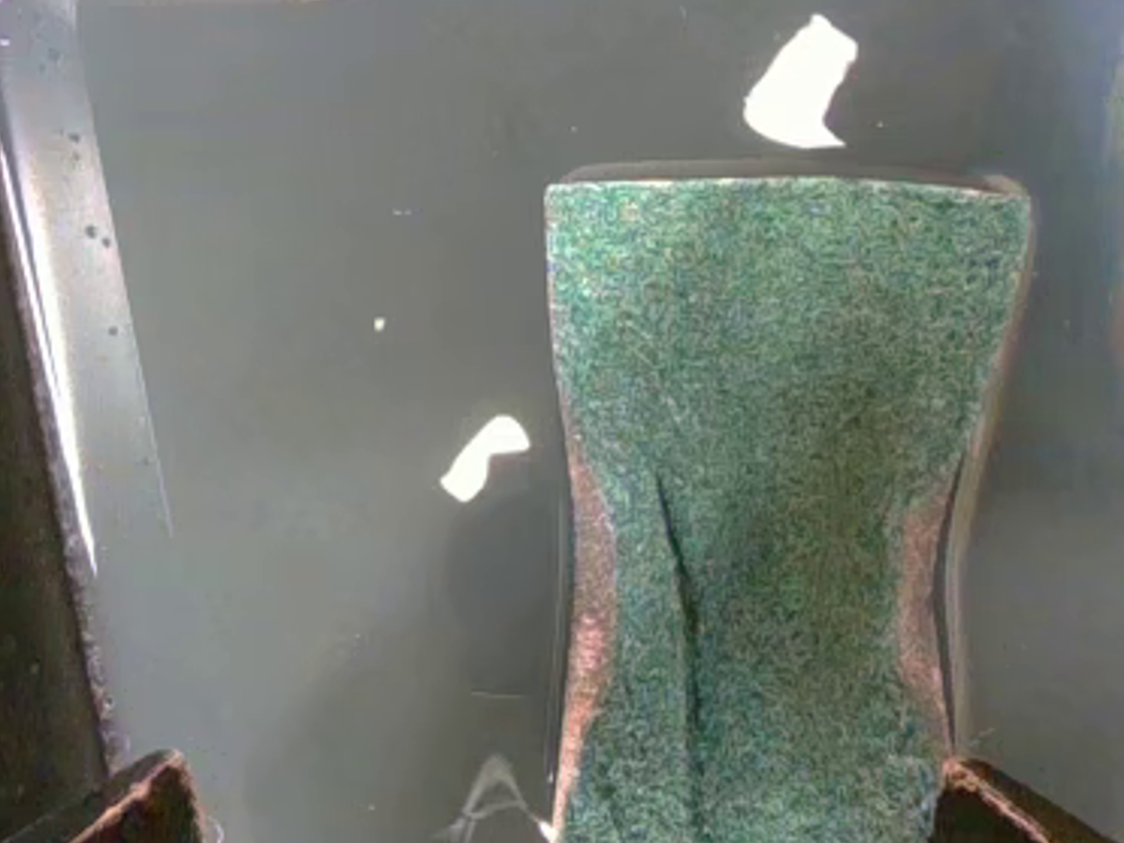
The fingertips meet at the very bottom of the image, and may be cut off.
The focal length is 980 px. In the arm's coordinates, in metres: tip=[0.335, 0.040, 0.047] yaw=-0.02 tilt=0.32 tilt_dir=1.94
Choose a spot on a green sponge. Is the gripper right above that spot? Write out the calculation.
Green sponge: at (775, 515)
Spot straight below the gripper: (588, 694)
Gap right in the picture: about 0.023 m
Gap up in the picture: about 0.024 m
Picture right, in the arm's axes = (cos(yaw), sin(yaw)) = (cos(-0.02), sin(-0.02)) = (1.000, -0.020)
Picture up, in the arm's axes = (-sin(yaw), cos(yaw)) = (0.020, 1.000)
Move = gap right * picture right + gap up * picture up = 0.023 * (1.000, -0.020) + 0.024 * (0.020, 1.000) = (0.023, 0.024) m
New position = tip + move = (0.335, 0.040) + (0.023, 0.024) = (0.358, 0.064) m
Length of the move = sqrt(0.023^2 + 0.024^2) = 0.033 m
Lined up (within 0.02 m)? 0.033 >= 0.02, so no
